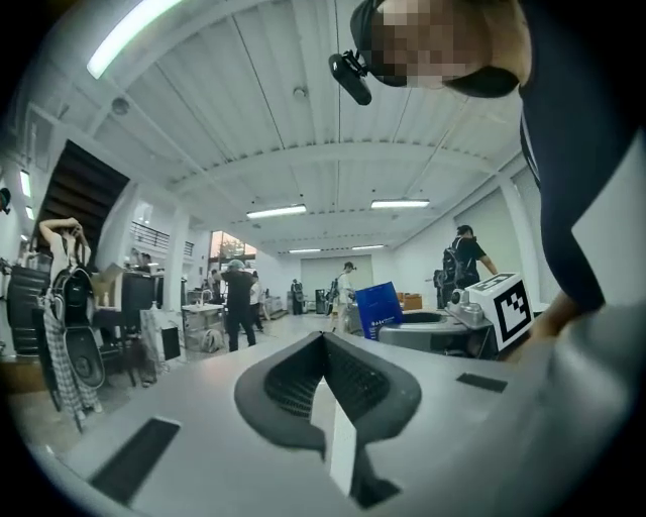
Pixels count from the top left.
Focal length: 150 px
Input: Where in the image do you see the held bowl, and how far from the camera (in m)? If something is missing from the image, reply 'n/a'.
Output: n/a
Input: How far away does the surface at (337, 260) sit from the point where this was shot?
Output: 5.44 metres
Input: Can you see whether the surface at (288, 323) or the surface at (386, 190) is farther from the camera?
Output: The surface at (288, 323)
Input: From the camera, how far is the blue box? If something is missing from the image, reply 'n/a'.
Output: 0.19 metres
